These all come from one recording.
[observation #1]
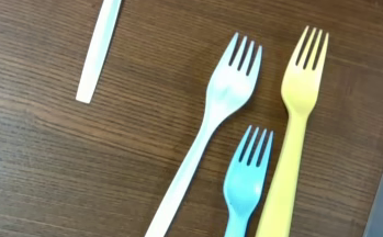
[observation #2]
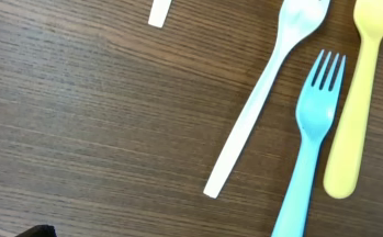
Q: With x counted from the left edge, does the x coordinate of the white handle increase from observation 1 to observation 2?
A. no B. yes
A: B.
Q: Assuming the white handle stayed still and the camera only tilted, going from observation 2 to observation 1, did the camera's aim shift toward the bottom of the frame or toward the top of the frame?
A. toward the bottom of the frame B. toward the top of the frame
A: B.
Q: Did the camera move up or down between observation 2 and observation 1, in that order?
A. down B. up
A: B.
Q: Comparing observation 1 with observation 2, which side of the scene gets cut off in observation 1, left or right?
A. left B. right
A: A.
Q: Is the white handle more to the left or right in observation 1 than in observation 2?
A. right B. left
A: B.
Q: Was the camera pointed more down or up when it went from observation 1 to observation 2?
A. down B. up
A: A.
